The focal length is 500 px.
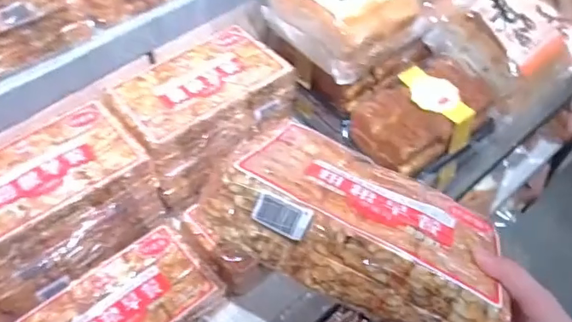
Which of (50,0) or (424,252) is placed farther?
(50,0)

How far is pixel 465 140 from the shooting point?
0.727m

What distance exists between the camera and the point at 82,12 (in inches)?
26.36

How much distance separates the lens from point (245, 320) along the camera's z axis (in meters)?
0.684

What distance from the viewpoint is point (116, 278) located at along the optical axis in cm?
66.0

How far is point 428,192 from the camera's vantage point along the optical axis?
0.456 meters

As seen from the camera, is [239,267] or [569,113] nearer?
[239,267]

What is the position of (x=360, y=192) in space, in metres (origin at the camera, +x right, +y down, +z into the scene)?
(0.061, 0.026, 0.404)

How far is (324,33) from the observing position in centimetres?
71.7

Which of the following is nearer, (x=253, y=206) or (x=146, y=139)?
(x=253, y=206)

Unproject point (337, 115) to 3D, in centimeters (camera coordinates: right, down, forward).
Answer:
(8.4, -7.3, 81.3)

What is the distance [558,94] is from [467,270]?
0.652 meters

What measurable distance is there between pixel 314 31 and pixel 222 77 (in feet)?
0.484

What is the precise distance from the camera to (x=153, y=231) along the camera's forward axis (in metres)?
0.712

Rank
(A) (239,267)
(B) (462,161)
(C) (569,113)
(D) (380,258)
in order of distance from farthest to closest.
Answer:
1. (C) (569,113)
2. (B) (462,161)
3. (A) (239,267)
4. (D) (380,258)

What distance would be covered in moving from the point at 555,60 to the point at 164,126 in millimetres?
606

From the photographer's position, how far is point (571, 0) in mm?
877

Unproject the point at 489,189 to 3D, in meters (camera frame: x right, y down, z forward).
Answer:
(0.426, 0.060, 1.022)

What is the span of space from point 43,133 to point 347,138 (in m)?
0.419

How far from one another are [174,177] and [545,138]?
0.951 meters

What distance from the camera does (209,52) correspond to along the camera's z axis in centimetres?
74.9

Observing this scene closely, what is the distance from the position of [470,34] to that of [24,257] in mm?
688

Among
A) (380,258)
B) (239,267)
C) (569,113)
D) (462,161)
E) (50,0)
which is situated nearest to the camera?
(380,258)
